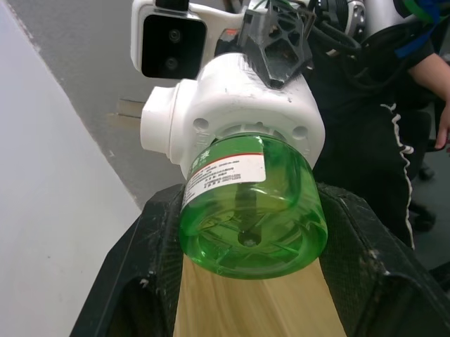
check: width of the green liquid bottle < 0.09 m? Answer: yes
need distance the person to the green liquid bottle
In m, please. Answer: 1.048
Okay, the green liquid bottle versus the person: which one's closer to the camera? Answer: green liquid bottle
